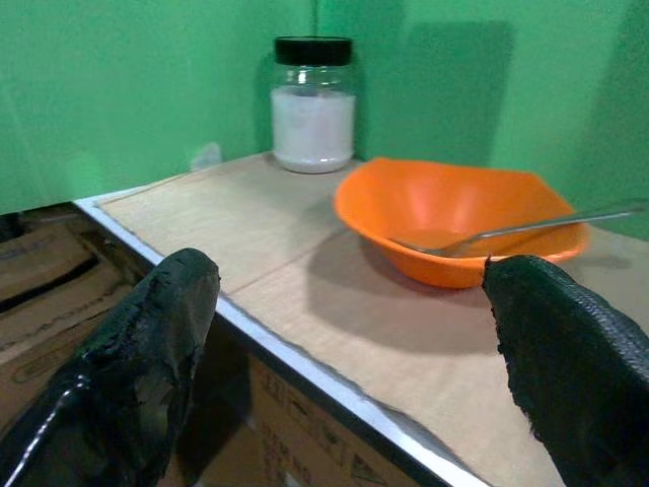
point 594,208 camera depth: 0.365 m
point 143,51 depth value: 0.439 m
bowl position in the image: 456,219
